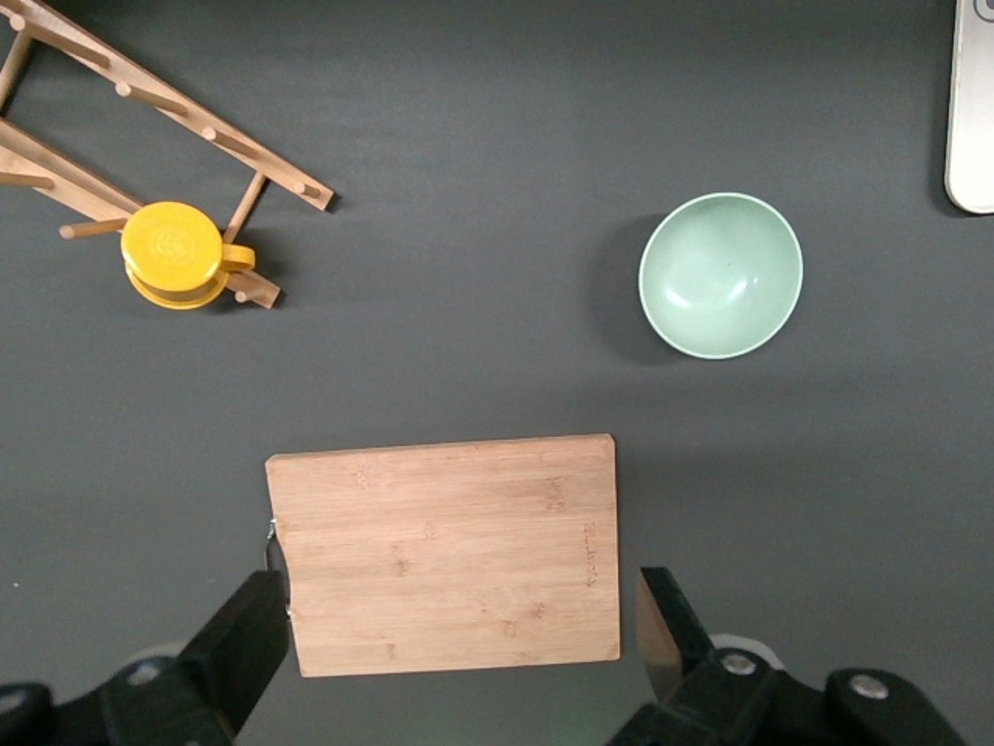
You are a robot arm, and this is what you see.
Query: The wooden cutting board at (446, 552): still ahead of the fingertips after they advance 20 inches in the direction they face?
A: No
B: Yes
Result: A
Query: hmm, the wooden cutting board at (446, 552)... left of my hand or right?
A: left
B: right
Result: A
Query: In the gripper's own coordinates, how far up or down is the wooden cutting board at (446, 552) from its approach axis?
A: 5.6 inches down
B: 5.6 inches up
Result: A
